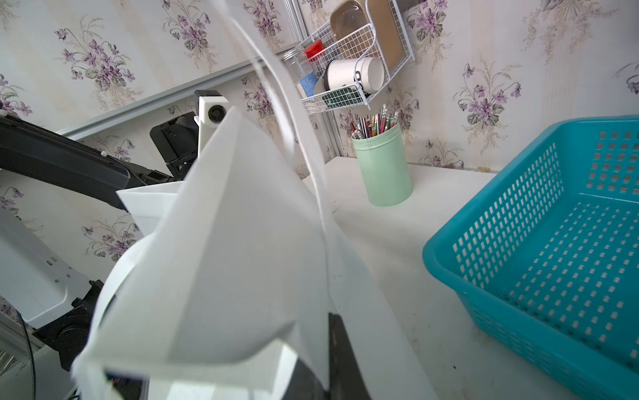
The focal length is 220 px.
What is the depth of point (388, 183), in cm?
48.4
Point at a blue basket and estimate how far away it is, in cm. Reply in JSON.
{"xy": [535, 253], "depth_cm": 30.0}
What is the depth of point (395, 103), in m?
0.637
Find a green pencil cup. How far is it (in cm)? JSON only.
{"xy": [380, 153], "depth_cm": 45.3}
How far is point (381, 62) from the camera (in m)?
0.473
